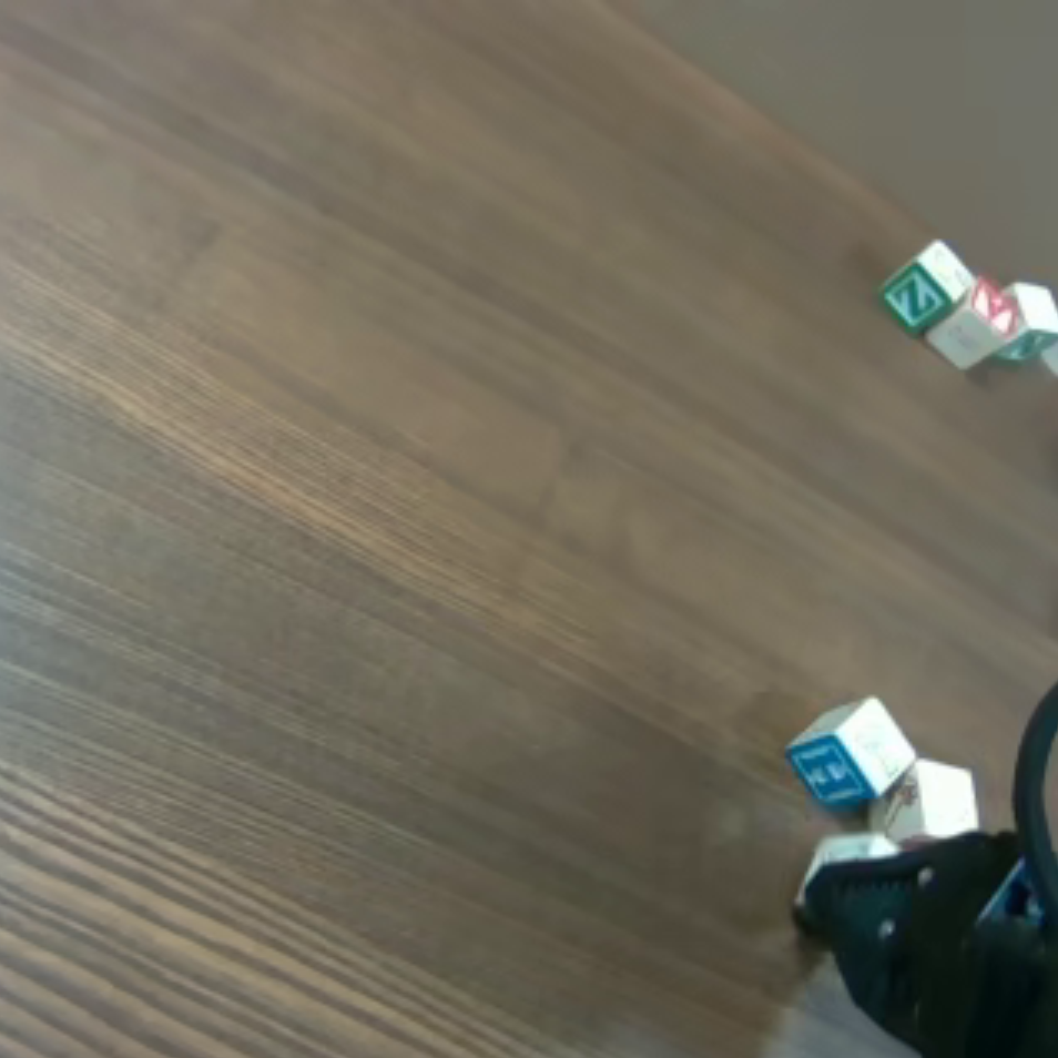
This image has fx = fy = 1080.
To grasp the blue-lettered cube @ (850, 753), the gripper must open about 3.9 cm.
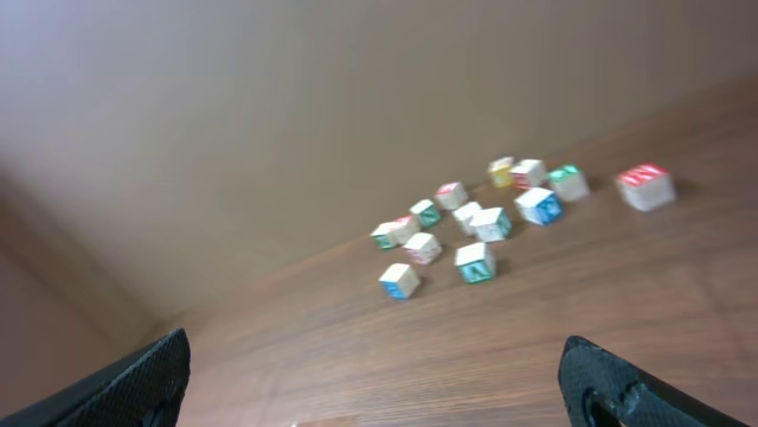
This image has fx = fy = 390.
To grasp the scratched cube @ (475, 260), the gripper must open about 3.8 cm.
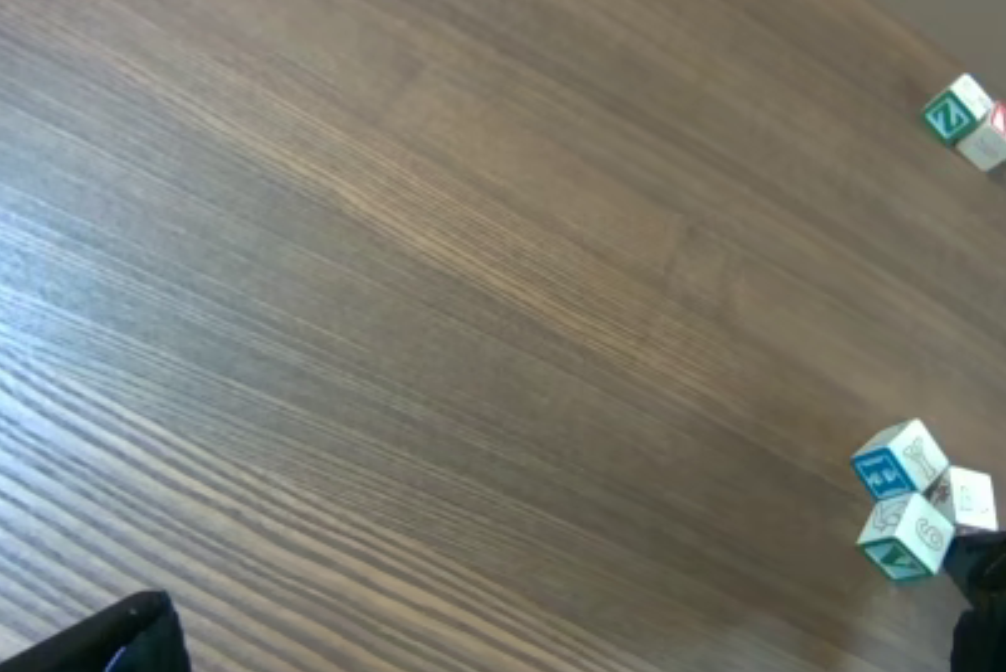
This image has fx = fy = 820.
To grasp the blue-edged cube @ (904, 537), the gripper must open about 4.2 cm.
